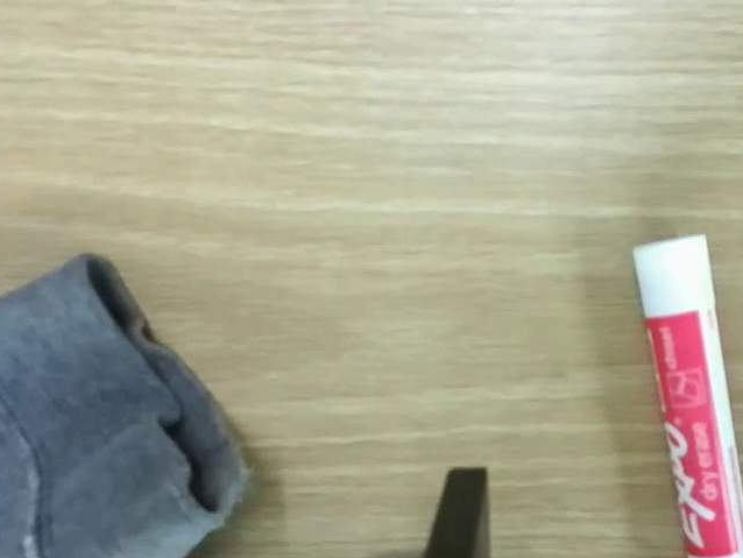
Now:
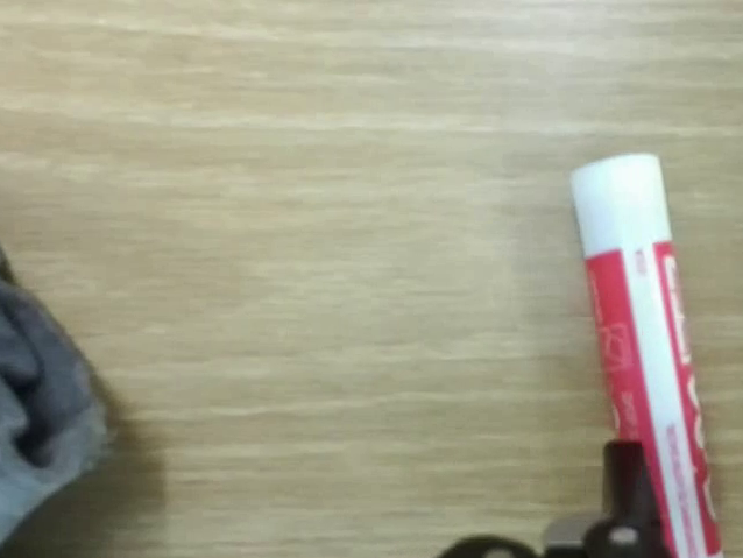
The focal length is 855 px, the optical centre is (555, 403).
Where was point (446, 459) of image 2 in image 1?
[506, 477]
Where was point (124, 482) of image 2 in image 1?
[249, 495]
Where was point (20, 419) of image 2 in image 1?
[185, 465]
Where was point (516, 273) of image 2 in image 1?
[562, 330]
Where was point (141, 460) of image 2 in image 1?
[263, 478]
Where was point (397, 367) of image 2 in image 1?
[466, 405]
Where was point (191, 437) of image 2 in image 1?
[303, 460]
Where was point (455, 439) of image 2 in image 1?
[514, 462]
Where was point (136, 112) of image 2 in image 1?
[247, 198]
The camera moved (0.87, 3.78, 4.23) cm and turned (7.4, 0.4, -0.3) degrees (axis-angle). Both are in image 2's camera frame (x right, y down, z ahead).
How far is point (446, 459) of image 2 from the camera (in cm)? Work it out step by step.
Match in image 1: (506, 477)
Lens distortion: small
Without the rotation = (506, 477) rotated by (-7.4, -0.4, 0.3) degrees = (498, 590)
Parallax in y = 590 − 459 = 131 px
Pixels from centre = 590 − 403 = 187 px
Depth = (focal length × move down − pixels from centre × move ahead) / parallax = (855 × 3.78 − 187 × 4.23) / 131 = (3231.9 − 791.01) / 131 = 2440.89 / 131 = 18.6 cm
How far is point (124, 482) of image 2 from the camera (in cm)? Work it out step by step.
Match in image 1: (249, 495)
Lens distortion: small
Without the rotation = (249, 495) rotated by (-7.4, -0.4, 0.3) degrees = (234, 608)
Parallax in y = 608 − 482 = 126 px
Pixels from centre = 608 − 403 = 205 px
Depth = (focal length × move down − pixels from centre × move ahead) / parallax = (855 × 3.78 − 205 × 4.23) / 126 = (3231.9 − 867.15) / 126 = 2364.75 / 126 = 18.8 cm
